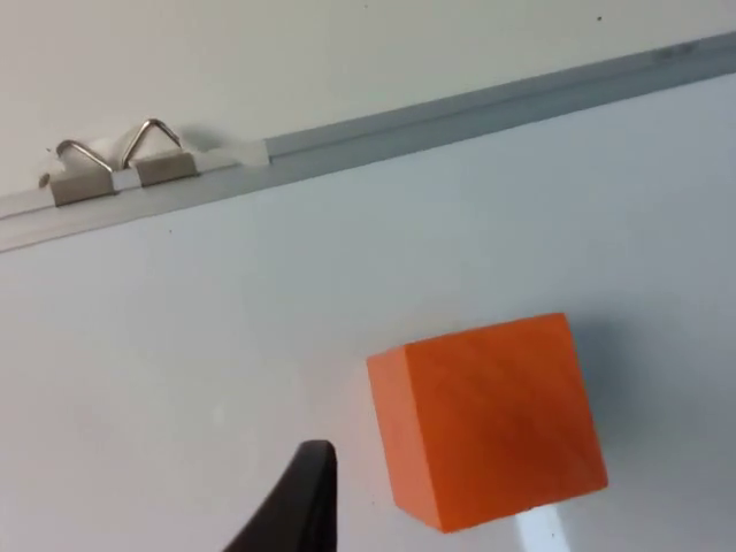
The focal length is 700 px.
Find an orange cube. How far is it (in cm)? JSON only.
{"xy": [489, 432], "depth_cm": 19.5}
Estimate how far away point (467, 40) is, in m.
0.29
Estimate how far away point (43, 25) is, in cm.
25.7
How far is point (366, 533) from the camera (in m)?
0.24
